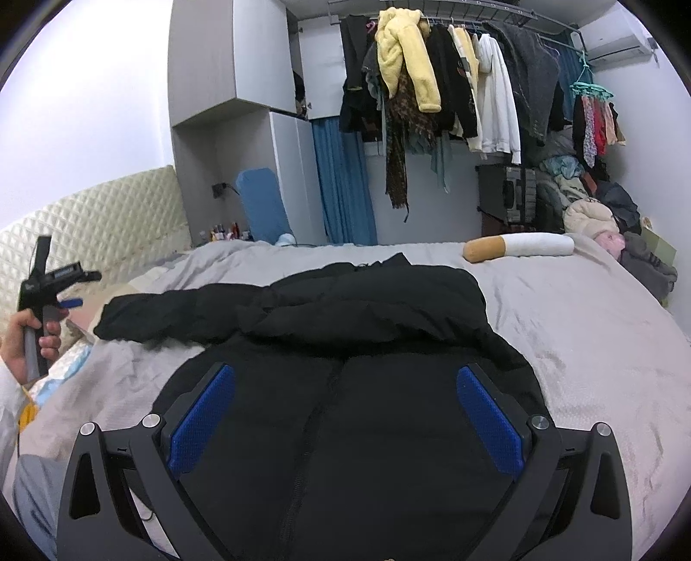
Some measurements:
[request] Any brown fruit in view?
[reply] No.
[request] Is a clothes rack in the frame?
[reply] Yes.
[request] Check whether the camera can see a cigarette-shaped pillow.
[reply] Yes.
